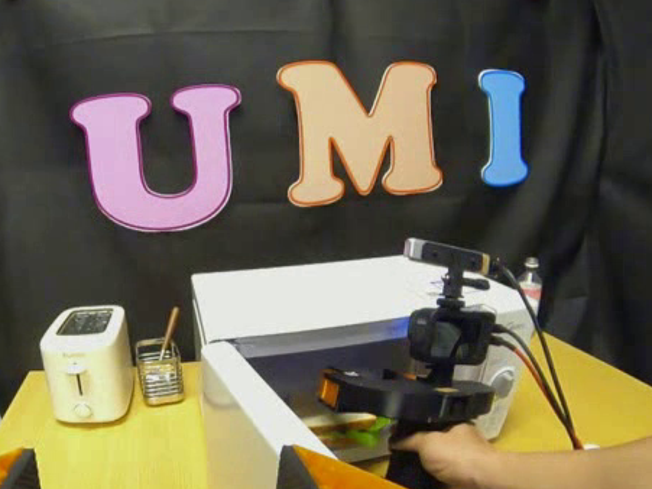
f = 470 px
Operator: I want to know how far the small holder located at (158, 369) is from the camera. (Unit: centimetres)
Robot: 68.2
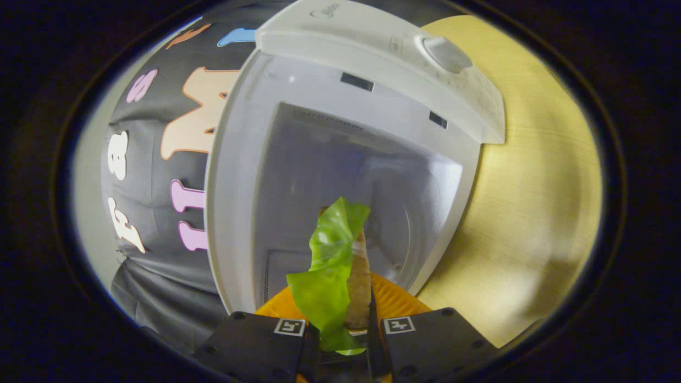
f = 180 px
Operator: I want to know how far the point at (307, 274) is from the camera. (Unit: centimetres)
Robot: 8.2
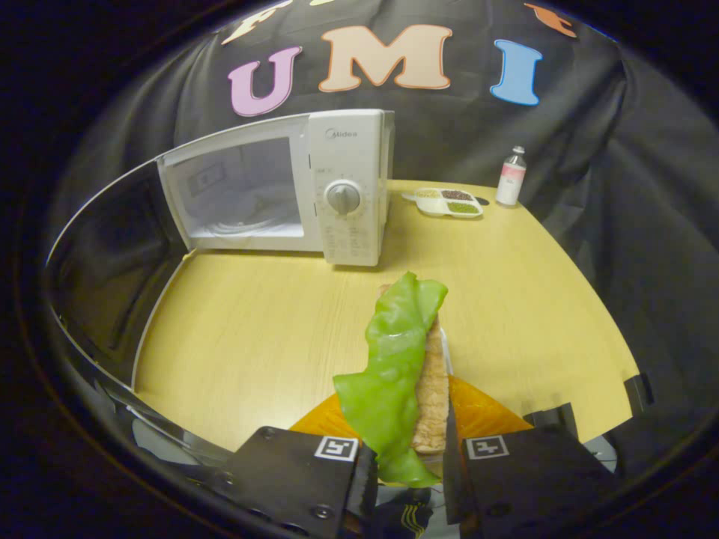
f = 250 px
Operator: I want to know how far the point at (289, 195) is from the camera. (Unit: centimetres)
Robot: 43.6
